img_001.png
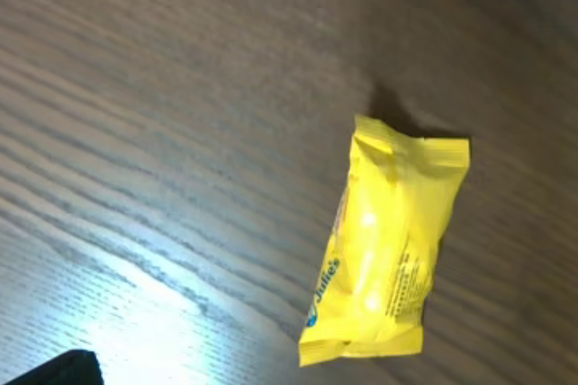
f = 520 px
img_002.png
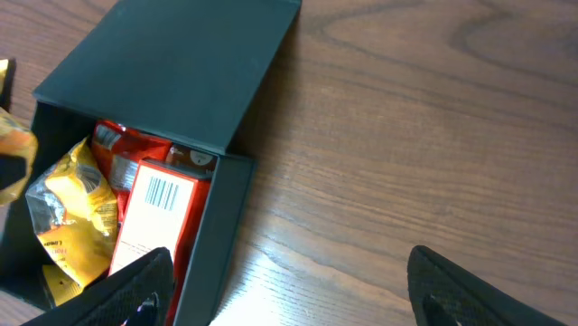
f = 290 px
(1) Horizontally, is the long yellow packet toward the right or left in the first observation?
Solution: Right
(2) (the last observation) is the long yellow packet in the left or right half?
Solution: Left
